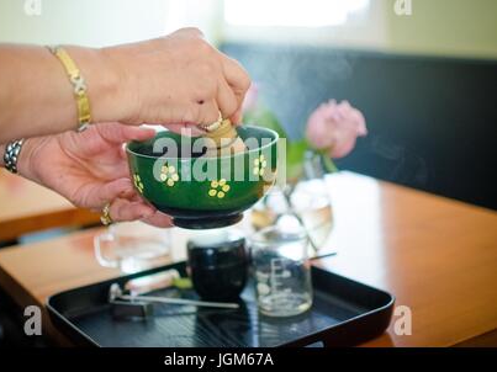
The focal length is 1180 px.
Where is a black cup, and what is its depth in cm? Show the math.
Location: (218, 267)
Opposite edges: (215, 301), (225, 233)
Size in pixels = sqrt((225 - 215)^2 + (301 - 233)^2) = 69 px
Real size ≈ 6.7 cm
Distance from the camera = focal length * real size / size in pixels = 1180 * 6.7 / 69 = 114.6 cm
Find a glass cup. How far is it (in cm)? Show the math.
Location: (281, 271)
Opposite edges: (276, 226), (286, 315)
Size in pixels = sqrt((286 - 276)^2 + (315 - 226)^2) = 90 px
Real size ≈ 8.8 cm
Distance from the camera = focal length * real size / size in pixels = 1180 * 8.8 / 90 = 115.4 cm
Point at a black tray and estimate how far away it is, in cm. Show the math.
Location: (225, 327)
Opposite edges: (52, 319), (390, 314)
Size in pixels = sqrt((390 - 52)^2 + (319 - 314)^2) = 338 px
Real size ≈ 31.8 cm
Distance from the camera = focal length * real size / size in pixels = 1180 * 31.8 / 338 = 111.0 cm
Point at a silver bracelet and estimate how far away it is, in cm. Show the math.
Location: (12, 155)
Opposite edges: (9, 170), (16, 139)
Size in pixels = sqrt((16 - 9)^2 + (170 - 139)^2) = 32 px
Real size ≈ 3.0 cm
Distance from the camera = focal length * real size / size in pixels = 1180 * 3.0 / 32 = 110.6 cm
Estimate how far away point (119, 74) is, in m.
0.935
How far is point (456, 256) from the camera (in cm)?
123.7
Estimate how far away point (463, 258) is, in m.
1.232
